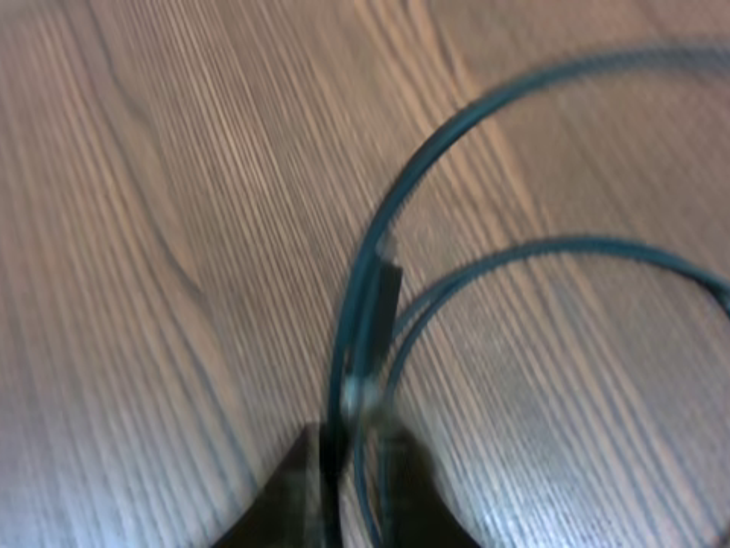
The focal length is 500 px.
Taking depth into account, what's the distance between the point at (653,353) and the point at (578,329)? 34 mm
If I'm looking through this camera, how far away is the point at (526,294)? 230 mm
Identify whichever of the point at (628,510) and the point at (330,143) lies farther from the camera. the point at (330,143)
